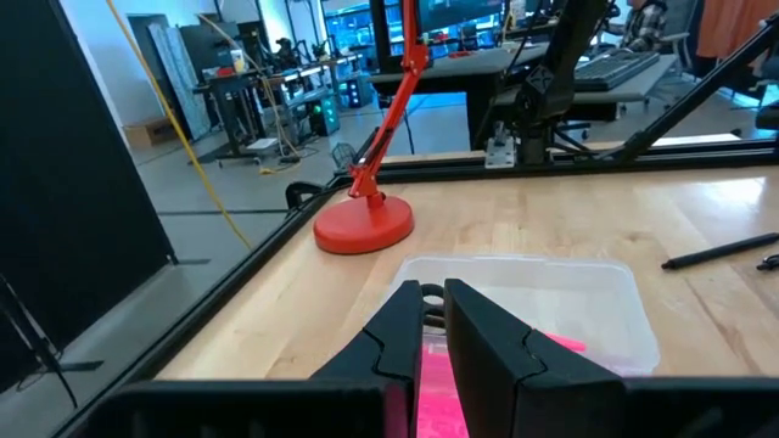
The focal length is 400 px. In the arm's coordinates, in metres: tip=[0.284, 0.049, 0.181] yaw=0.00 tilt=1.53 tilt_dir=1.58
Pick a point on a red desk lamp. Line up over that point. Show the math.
Red desk lamp: at (363, 228)
Where the gripper would land: below the image
Offset right in the image: about -0.074 m
Offset up in the image: about 0.412 m
Image right, in the arm's axes = (cos(yaw), sin(yaw)) = (cos(0.00), sin(0.00)) = (1.000, 0.000)
Image up, in the arm's axes = (-sin(yaw), cos(yaw)) = (0.000, 1.000)
Move = offset right * image right + offset up * image up = -0.074 * (1.000, 0.000) + 0.412 * (0.000, 1.000) = (-0.074, 0.412) m
New position = tip + move = (0.284, 0.049) + (-0.074, 0.412) = (0.210, 0.461) m
Length of the move = sqrt((-0.074)^2 + 0.412^2) = 0.419 m
Already lined up (within 0.02 m)? 0.419 >= 0.02, so no
